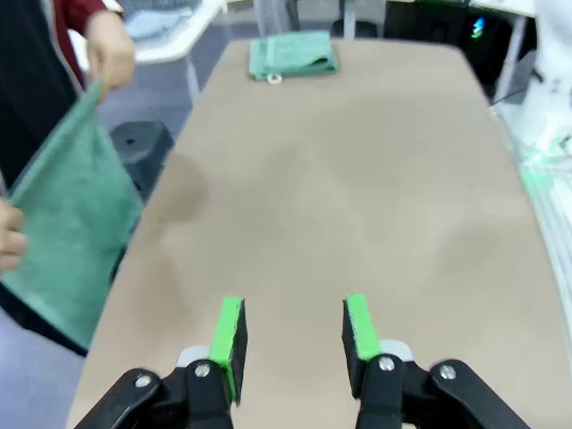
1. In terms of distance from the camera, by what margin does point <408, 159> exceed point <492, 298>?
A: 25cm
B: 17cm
B
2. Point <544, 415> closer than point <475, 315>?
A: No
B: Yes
B
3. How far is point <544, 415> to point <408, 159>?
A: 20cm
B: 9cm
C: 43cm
C
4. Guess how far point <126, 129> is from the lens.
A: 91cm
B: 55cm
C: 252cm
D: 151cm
D
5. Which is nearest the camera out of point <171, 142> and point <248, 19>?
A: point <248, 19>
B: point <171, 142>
B
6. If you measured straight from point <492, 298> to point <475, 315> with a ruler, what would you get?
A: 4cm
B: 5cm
A
